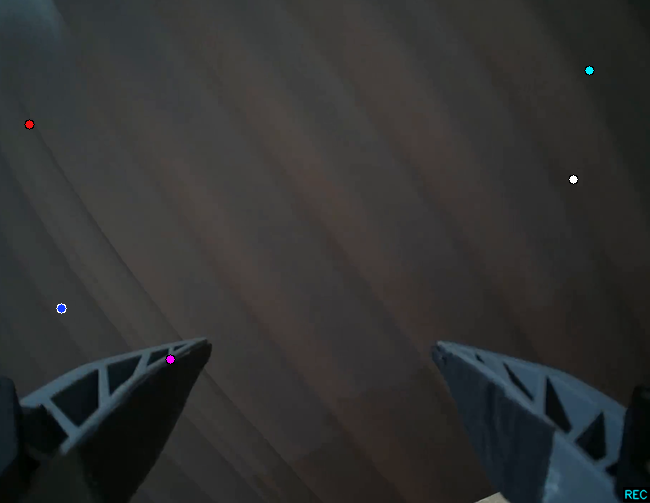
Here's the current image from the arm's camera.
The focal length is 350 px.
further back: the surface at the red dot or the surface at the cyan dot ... The surface at the red dot
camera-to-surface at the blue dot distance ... 0.889m
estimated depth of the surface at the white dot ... 0.603m
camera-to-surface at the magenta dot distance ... 0.090m
